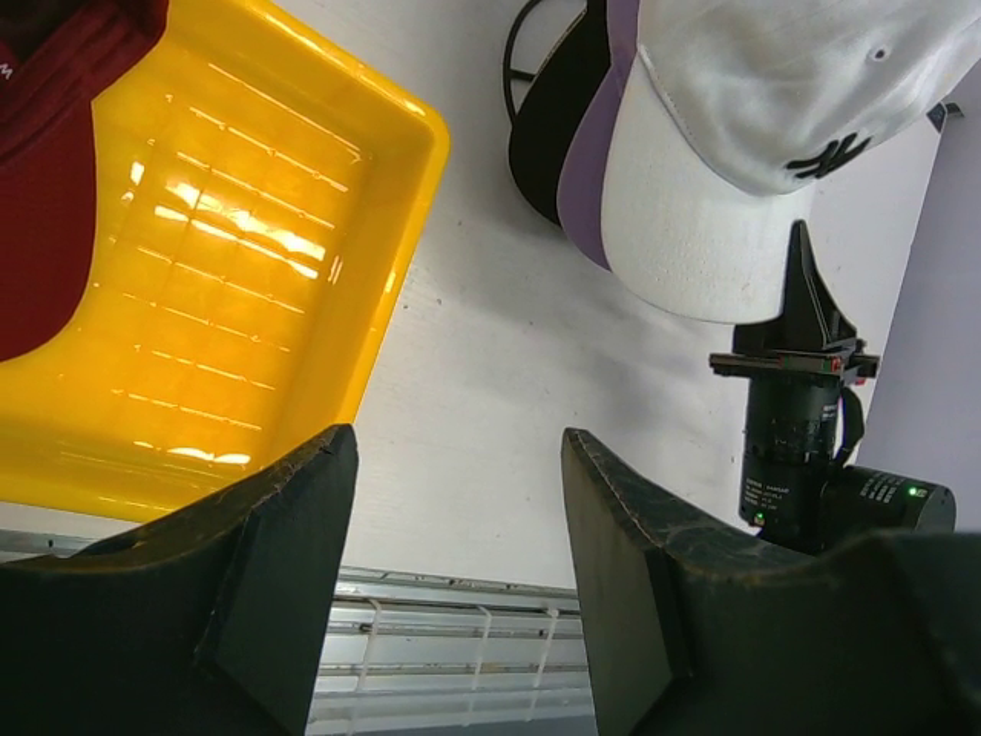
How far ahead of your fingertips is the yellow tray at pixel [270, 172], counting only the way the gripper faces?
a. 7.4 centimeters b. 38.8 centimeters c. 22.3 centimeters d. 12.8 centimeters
c.
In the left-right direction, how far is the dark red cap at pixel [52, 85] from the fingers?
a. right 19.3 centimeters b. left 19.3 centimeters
b.
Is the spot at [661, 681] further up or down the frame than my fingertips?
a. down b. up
a.
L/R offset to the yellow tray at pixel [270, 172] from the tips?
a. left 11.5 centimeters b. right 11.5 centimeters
a.
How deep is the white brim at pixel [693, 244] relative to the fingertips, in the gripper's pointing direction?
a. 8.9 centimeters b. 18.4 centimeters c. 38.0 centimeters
b.
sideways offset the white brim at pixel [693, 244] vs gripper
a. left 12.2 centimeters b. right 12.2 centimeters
b.
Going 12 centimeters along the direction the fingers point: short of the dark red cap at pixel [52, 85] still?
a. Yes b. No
a.
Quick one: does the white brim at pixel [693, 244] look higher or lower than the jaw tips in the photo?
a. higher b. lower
a.
